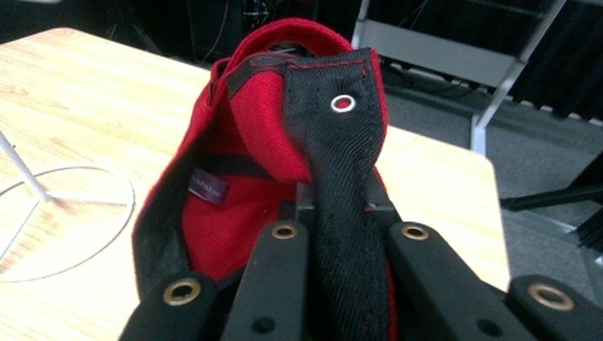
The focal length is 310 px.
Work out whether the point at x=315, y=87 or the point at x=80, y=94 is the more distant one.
The point at x=80, y=94
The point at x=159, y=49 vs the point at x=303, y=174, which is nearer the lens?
The point at x=303, y=174
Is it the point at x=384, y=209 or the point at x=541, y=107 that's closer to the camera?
The point at x=384, y=209
